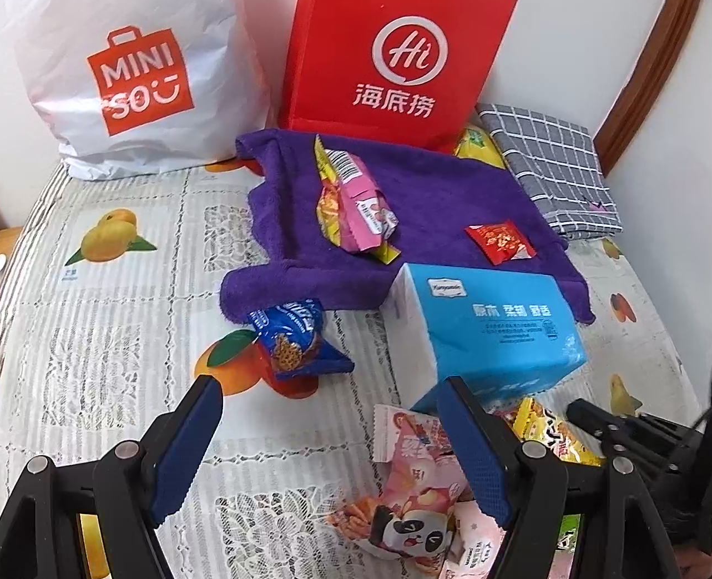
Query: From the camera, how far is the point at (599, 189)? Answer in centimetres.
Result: roughly 54.4 cm
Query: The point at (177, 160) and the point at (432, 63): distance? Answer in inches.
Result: roughly 11.7 in
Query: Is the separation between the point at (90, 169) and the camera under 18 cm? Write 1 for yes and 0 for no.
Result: 0
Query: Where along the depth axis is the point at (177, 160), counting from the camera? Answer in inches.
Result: roughly 12.1 in
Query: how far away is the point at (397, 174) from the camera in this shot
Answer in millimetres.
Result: roughly 397 mm
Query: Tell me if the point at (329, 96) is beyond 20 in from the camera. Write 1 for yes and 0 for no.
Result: 0
